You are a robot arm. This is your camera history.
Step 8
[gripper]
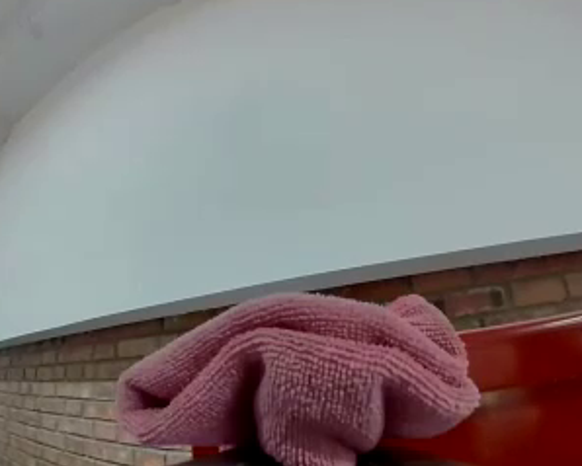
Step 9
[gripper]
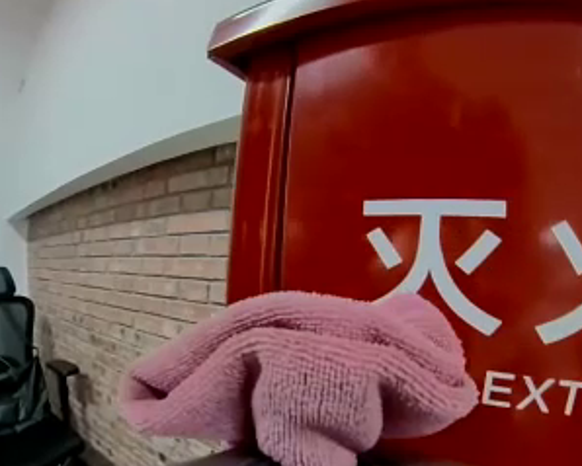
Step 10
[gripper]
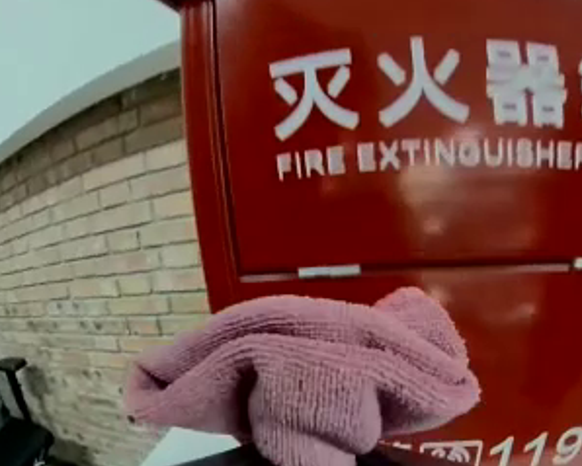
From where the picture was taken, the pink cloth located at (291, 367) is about 68mm away.
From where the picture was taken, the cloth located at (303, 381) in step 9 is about 64mm away.
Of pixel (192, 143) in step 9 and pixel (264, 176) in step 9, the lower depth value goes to pixel (264, 176) in step 9.
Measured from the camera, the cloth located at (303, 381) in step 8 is 65mm away.
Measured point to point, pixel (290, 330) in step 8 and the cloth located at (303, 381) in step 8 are 14mm apart.
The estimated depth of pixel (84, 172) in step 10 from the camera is 757mm.
